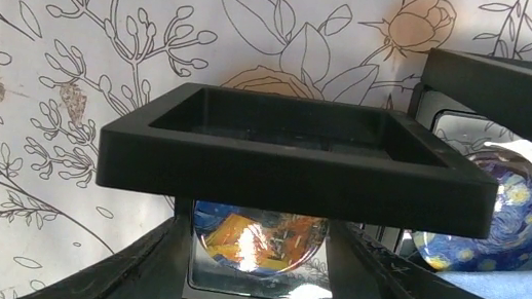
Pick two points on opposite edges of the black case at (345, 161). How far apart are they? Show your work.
True size ≈ 6.6 cm
Edges: (102, 129), (494, 182)
Apparent size = √((494 − 102)² + (182 − 129)²) = 396 px
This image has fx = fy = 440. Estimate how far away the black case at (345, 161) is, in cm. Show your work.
Distance = focal length × true size / apparent size = 440 × 6.6 / 396 = 7.3 cm
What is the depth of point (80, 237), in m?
0.168
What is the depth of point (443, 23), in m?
0.129
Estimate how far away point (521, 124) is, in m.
0.073
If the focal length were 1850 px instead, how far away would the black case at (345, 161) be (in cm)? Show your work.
Distance = focal length × true size / apparent size = 1850 × 6.6 / 396 = 30.8 cm
